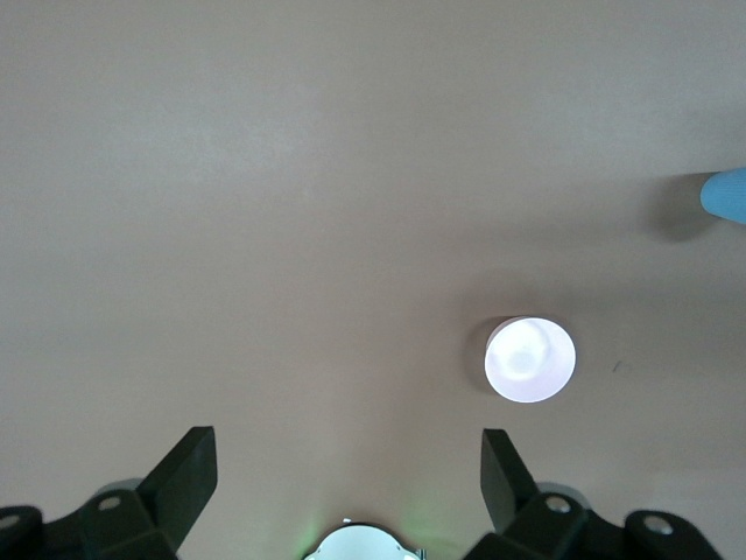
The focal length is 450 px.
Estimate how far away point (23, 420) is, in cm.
66.8
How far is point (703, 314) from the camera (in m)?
0.62
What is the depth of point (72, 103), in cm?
56.6
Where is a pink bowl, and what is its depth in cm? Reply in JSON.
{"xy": [529, 359], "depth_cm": 62.9}
